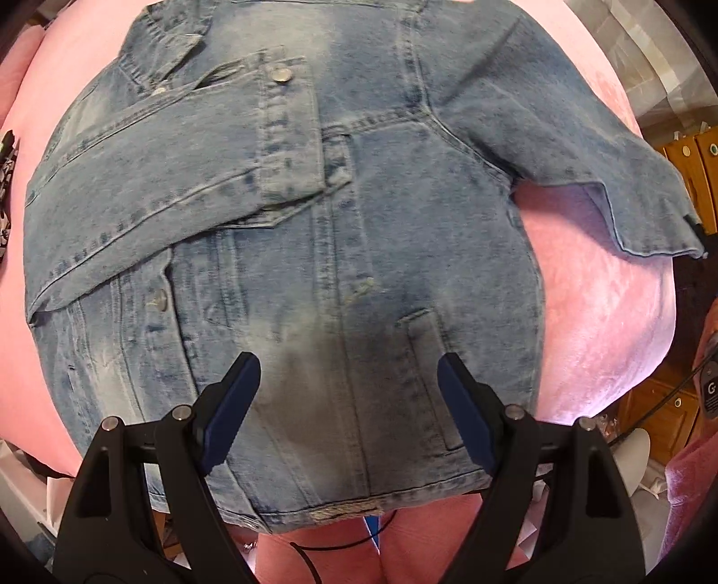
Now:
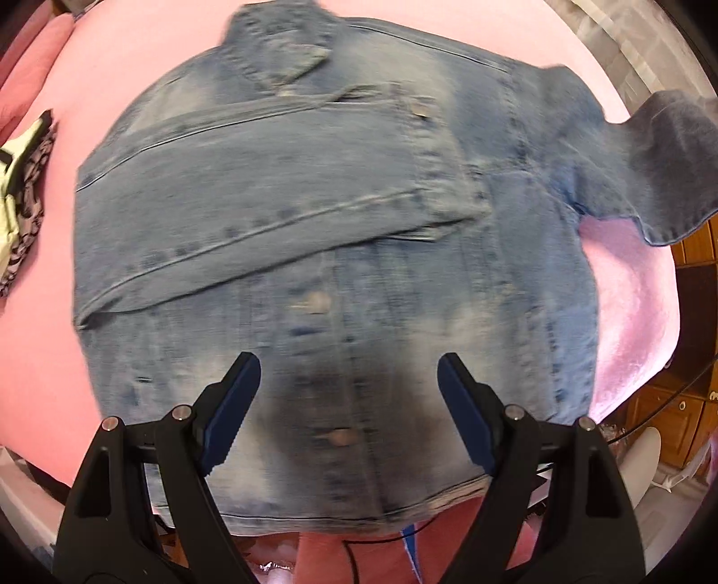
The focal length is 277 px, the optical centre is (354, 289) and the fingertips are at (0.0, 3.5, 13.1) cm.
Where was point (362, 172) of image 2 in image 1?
[201, 161]
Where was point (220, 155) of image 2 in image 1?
[104, 165]
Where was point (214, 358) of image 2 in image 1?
[104, 349]
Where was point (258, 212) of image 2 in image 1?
[120, 217]
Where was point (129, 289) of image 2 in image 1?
[51, 291]
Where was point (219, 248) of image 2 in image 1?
[98, 253]
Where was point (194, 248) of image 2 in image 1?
[84, 254]
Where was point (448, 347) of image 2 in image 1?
[282, 352]
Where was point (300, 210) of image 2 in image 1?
[146, 210]
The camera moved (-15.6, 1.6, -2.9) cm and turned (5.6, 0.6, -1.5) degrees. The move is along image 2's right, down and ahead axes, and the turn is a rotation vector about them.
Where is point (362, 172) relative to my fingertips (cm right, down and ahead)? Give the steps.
Match in image 1: (201, 161)
Lens distortion: too large to triangulate
Estimated depth ≈ 21.3 cm
Right of the camera ≈ 0.7 cm
Down from the camera ≈ -9.5 cm
Offset = (right, down, depth) - fingertips = (0.7, -9.5, 21.3) - (0.0, 3.5, 13.1) = (0.7, -13.0, 8.2) cm
Is that point where the fingertips would close? no
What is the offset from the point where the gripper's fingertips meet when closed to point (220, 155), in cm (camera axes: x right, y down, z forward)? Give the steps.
Match in image 1: (104, 165)
Lens distortion: too large to triangulate
Estimated depth ≈ 21.7 cm
Right of the camera ≈ -12.8 cm
Down from the camera ≈ -12.7 cm
Offset = (right, down, depth) - fingertips = (-12.8, -12.7, 21.7) - (0.0, 3.5, 13.1) = (-12.8, -16.2, 8.6) cm
Is that point where the fingertips would close? no
